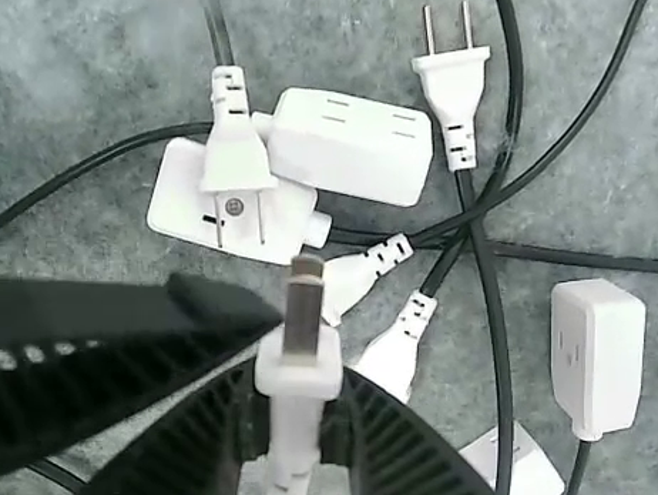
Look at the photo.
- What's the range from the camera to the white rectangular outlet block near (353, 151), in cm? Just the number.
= 19.3
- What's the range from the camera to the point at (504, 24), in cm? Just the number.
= 21.3
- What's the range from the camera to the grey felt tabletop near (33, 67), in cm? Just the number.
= 21.2
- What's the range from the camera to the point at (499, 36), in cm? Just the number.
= 21.6
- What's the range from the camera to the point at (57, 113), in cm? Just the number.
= 21.5
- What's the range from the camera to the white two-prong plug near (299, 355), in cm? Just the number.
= 12.3
